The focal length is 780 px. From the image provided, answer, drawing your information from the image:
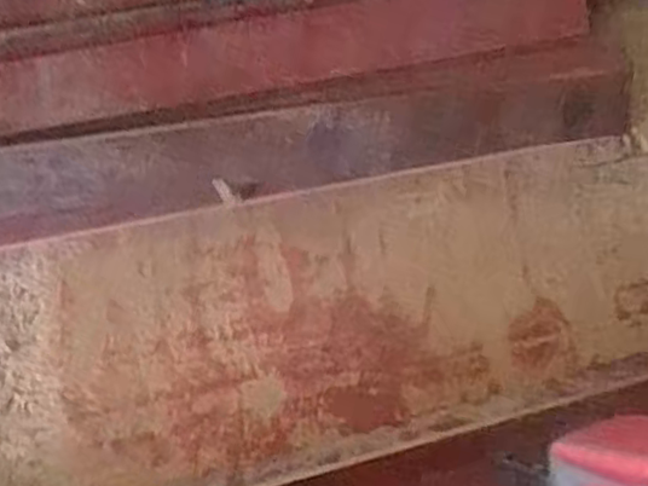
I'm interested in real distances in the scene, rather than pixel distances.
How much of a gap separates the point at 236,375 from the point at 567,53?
312mm

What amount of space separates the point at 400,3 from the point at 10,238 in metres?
0.325

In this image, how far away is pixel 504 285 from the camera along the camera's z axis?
0.554 meters

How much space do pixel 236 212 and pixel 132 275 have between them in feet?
0.287

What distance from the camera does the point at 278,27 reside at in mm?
531

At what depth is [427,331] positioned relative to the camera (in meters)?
0.542

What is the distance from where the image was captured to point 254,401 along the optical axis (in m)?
0.529

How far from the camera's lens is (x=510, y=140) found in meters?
0.546

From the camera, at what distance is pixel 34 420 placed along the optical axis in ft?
1.745

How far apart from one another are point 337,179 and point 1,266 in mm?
252

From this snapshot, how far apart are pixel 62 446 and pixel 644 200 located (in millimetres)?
450

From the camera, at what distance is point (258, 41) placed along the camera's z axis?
0.532 meters

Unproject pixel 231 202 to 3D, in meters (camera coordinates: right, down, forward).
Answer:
(-0.066, -0.029, 0.548)

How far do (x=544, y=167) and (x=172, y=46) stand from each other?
282 mm

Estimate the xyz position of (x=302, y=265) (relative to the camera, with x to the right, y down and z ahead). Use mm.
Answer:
(-15, 16, 555)

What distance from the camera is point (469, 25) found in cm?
55.8

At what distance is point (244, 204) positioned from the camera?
555 millimetres

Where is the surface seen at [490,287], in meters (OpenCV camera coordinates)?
(0.117, 0.031, 0.553)
